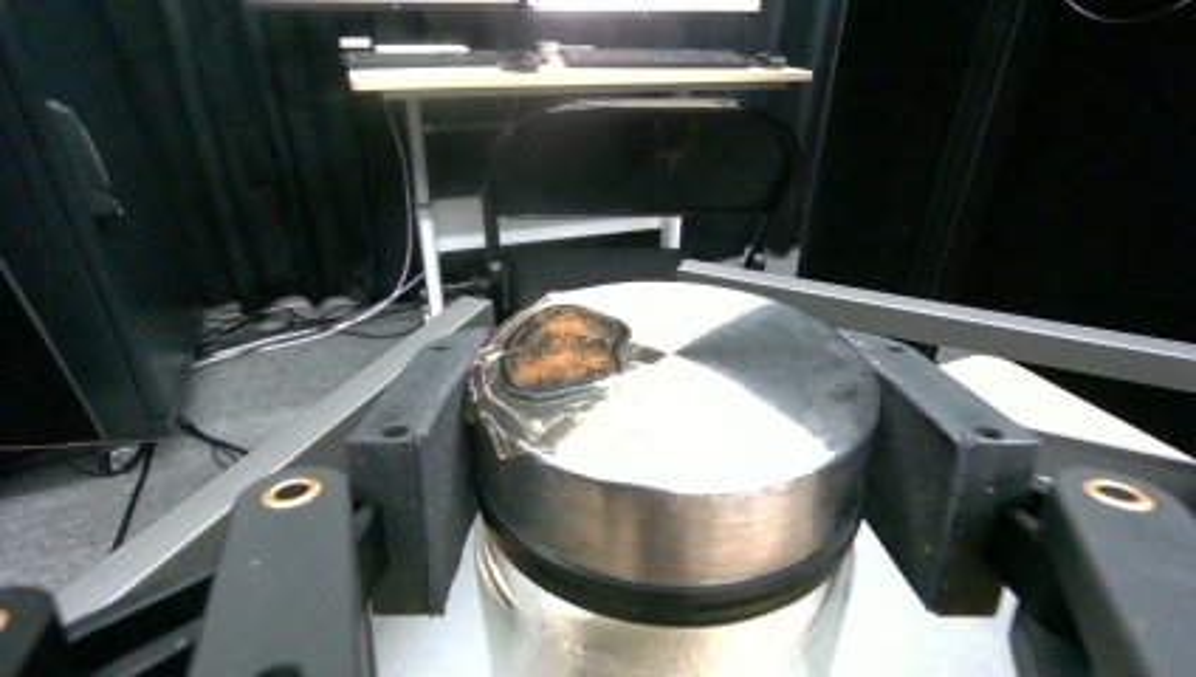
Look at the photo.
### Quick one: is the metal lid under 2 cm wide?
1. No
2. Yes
1

